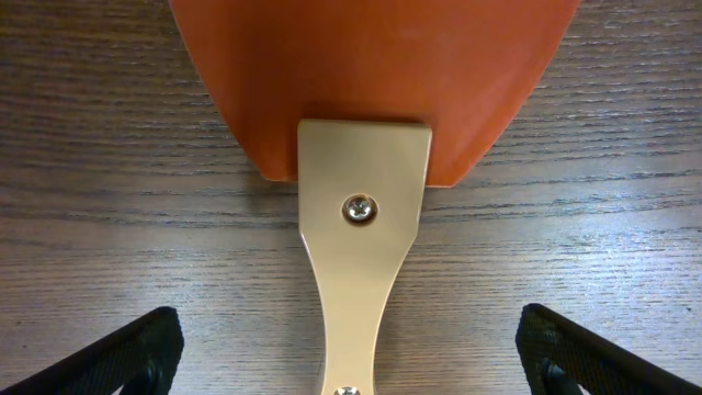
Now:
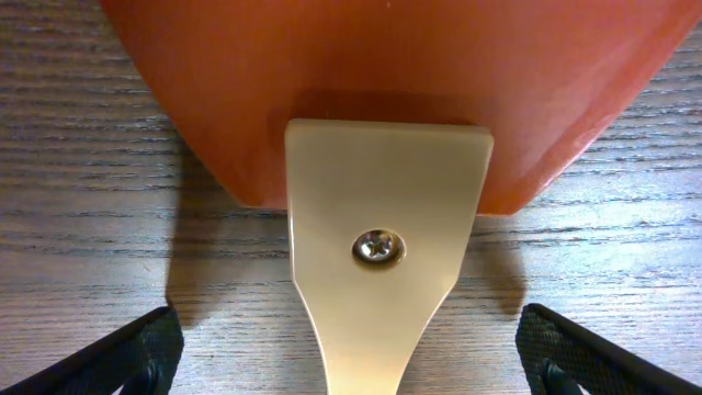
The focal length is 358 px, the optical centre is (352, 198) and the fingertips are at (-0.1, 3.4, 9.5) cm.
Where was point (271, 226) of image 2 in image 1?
[285, 202]
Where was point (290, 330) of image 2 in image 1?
[296, 290]
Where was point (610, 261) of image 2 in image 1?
[539, 231]
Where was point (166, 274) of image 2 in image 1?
[202, 242]
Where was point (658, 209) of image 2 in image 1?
[567, 189]
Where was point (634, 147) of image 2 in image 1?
[542, 143]
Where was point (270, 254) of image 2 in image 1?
[282, 224]
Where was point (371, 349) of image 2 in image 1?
[357, 291]
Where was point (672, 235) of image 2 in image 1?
[581, 210]
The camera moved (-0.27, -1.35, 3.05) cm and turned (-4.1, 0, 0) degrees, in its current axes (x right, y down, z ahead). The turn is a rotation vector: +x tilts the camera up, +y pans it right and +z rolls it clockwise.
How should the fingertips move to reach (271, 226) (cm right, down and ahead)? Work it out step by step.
Same point in image 1: (285, 202)
Lens distortion: small
Without the rotation = (285, 202) rotated by (4.1, 0, 0) degrees = (285, 176)
Parallax in y = 176 - 226 = -50 px
Pixels from centre = 176 - 198 = -22 px
Depth = (focal length * move down - pixels from centre * move ahead) / parallax = (358 * (-1.35) - (-22) * 3.05) / (-50) = (-483.3 - (-67.1)) / (-50) = -416.2 / (-50) = 8.3 cm
Right of the camera = (x - centre x) * depth / focal length = (271 - 352) * 8.3 / 358 = -1.9 cm
Down from the camera = (y - centre y) * depth / focal length = (226 - 198) * 8.3 / 358 = 0.6 cm
From the fingertips = (right, down, depth) - fingertips = (-1.9, 0.6, 8.3) - (-0.1, 3.4, 9.5) = (-1.8, -2.8, -1.2) cm
Between the fingers? no
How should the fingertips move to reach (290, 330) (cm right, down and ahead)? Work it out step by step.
Same point in image 1: (296, 290)
Lens distortion: small
Without the rotation = (296, 290) rotated by (4.1, 0, 0) degrees = (297, 263)
Parallax in y = 263 - 330 = -67 px
Pixels from centre = 263 - 198 = 65 px
Depth = (focal length * move down - pixels from centre * move ahead) / parallax = (358 * (-1.35) - 65 * 3.05) / (-67) = (-483.3 - 198.25) / (-67) = -681.55 / (-67) = 10.2 cm
Right of the camera = (x - centre x) * depth / focal length = (290 - 352) * 10.2 / 358 = -1.8 cm
Down from the camera = (y - centre y) * depth / focal length = (330 - 198) * 10.2 / 358 = 3.8 cm
From the fingertips = (right, down, depth) - fingertips = (-1.8, 3.8, 10.2) - (-0.1, 3.4, 9.5) = (-1.7, 0.4, 0.7) cm
Between the fingers? yes
